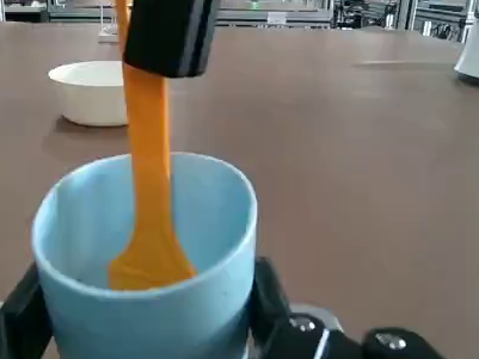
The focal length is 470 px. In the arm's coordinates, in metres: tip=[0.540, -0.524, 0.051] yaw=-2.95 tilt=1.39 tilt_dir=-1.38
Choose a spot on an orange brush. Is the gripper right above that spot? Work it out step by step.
Orange brush: pixel (147, 175)
Going straight down, the gripper lands at: (156, 273)
Offset right in the image ≈ -0.002 m
Offset up in the image ≈ -0.001 m
Image right, in the arm's axes = (cos(yaw), sin(yaw)) = (cos(-2.95), sin(-2.95)) = (-0.982, -0.190)
Image up, in the arm's axes = (-sin(yaw), cos(yaw)) = (0.190, -0.982)
Move = offset right · image right + offset up · image up = -0.002 · (-0.982, -0.190) + (-0.001) · (0.190, -0.982) = (0.002, 0.001) m
New position = tip + move = (0.540, -0.524) + (0.002, 0.001) = (0.542, -0.523) m
Length of the move = √(0.002² + 0.001²) = 0.002 m
Lined up (within 0.02 m)? 0.002 < 0.02, so yes
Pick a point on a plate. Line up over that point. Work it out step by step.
Plate: pixel (91, 91)
Going straight down, the gripper lands at: (156, 273)
Offset right in the image ≈ -0.081 m
Offset up in the image ≈ 0.295 m
Image right, in the arm's axes = (cos(yaw), sin(yaw)) = (cos(-2.95), sin(-2.95)) = (-0.982, -0.190)
Image up, in the arm's axes = (-sin(yaw), cos(yaw)) = (0.190, -0.982)
Move = offset right · image right + offset up · image up = -0.081 · (-0.982, -0.190) + 0.295 · (0.190, -0.982) = (0.136, -0.274) m
New position = tip + move = (0.540, -0.524) + (0.136, -0.274) = (0.676, -0.798) m
Length of the move = √(0.136² + (-0.274)²) = 0.306 m
Lined up before the move (within 0.02 m)? 0.306 ≥ 0.02, so no
